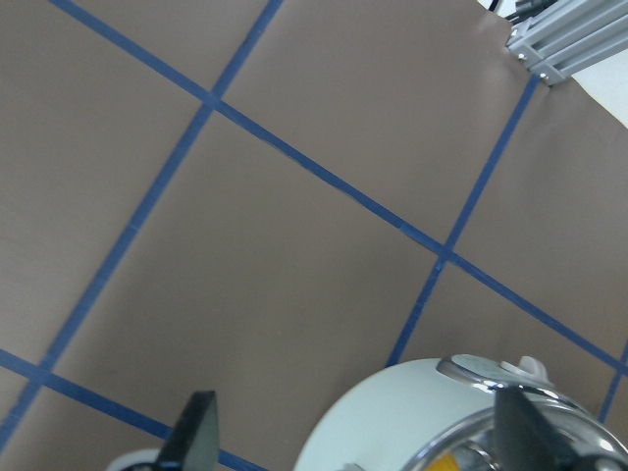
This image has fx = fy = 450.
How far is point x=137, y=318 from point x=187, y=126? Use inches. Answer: ~6.0 inches
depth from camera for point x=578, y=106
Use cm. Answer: ~48.0 centimetres
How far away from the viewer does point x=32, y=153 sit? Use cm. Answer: ~32.4 centimetres
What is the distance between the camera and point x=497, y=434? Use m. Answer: ~0.143 metres
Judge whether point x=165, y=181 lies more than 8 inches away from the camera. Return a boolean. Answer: true
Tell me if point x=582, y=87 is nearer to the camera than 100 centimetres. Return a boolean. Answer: true
